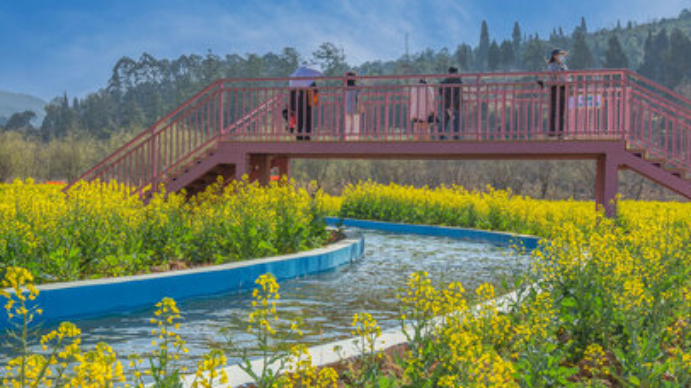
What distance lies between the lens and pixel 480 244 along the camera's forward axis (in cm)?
1483

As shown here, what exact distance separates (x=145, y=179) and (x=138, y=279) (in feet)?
27.9

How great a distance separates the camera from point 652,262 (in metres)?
6.42

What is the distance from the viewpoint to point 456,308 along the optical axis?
3891 mm

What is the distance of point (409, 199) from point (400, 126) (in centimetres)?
450

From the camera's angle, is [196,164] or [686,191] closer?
[686,191]

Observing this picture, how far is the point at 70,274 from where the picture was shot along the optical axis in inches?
295

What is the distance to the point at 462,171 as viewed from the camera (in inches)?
1281

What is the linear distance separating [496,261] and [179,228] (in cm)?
545

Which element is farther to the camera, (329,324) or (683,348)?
(329,324)

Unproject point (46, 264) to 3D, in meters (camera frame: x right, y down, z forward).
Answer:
(-3.27, 0.77, 7.47)

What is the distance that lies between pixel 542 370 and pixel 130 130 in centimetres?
3161

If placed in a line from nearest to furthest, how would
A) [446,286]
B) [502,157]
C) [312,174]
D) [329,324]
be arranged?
[446,286] < [329,324] < [502,157] < [312,174]

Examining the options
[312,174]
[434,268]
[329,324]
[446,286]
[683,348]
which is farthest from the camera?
[312,174]

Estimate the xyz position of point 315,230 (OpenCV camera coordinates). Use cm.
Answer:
(-53, 66, 1210)

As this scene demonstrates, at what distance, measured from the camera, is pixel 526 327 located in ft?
13.1

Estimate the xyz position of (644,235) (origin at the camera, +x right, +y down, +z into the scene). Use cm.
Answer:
(361, 50, 803)

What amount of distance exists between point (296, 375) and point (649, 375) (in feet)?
6.80

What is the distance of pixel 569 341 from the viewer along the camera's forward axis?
505cm

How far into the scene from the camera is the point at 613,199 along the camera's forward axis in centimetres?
1350

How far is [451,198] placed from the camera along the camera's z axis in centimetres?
1825

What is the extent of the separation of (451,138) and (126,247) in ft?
26.2

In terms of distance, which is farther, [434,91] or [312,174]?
[312,174]
